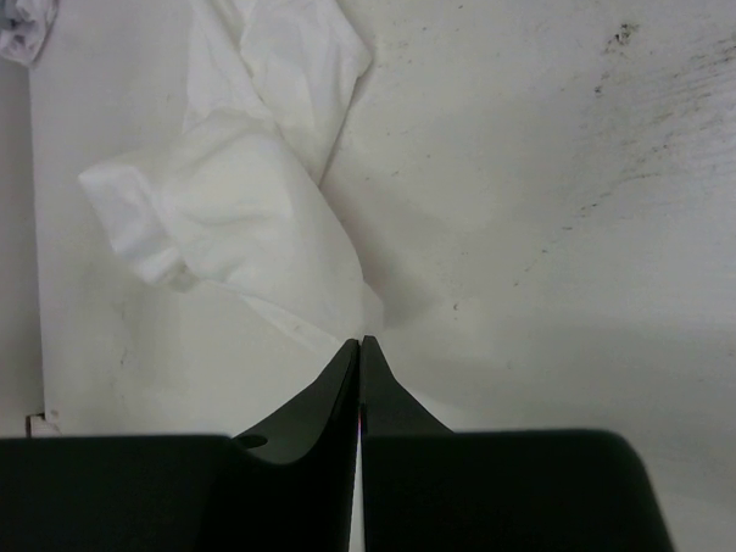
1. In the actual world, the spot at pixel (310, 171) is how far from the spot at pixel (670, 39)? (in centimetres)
approx. 16.7 centimetres
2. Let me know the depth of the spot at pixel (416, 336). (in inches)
approx. 8.8 inches
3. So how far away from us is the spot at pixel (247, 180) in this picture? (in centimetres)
approx. 24.4 centimetres
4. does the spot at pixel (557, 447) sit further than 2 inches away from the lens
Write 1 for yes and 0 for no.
0
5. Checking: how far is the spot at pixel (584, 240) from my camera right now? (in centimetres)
approx. 17.1 centimetres
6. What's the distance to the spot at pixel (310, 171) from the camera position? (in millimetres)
approx. 256 millimetres
